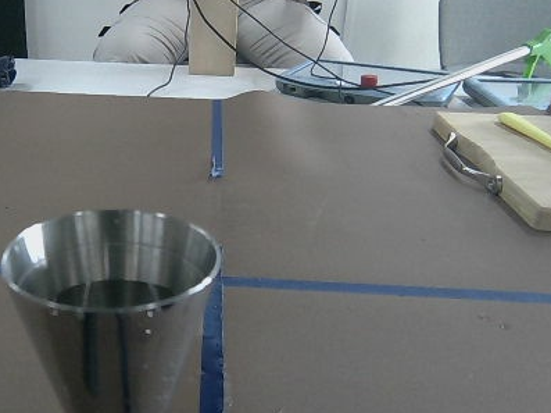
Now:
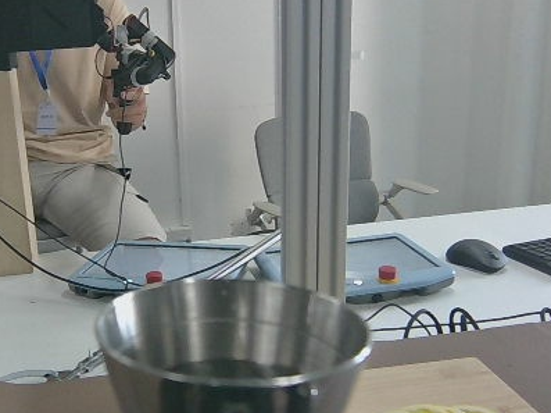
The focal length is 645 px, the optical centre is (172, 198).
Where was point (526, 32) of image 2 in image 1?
out of view
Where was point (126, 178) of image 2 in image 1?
[317, 12]
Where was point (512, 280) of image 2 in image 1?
out of view
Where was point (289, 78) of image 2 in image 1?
out of view
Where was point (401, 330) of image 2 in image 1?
out of view
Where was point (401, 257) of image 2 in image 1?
out of view
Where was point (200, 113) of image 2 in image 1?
out of view
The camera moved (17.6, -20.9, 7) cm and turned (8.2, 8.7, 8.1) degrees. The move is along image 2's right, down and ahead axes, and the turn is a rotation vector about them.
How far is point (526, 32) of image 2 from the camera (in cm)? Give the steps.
Same point in image 1: out of view, so can't triangulate
Depth by eye ≈ 233.9 cm
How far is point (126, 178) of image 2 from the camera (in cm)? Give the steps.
Same point in image 1: (317, 12)
Lens distortion: small
Corrected for the turn = (317, 12) rotated by (-8.2, -8.7, -8.1) degrees = (194, 100)
Shift in y = 100 − 178 = -78 px
Pixels from centre = 100 − 198 = -98 px
Depth = (focal length × move down − pixels from centre × move ahead) ÷ shift = (645 × (-20.9) − (-98) × 7) ÷ (-78) = (-13480.5 − (-686)) ÷ (-78) = -12794.5 ÷ (-78) = 164.0 cm
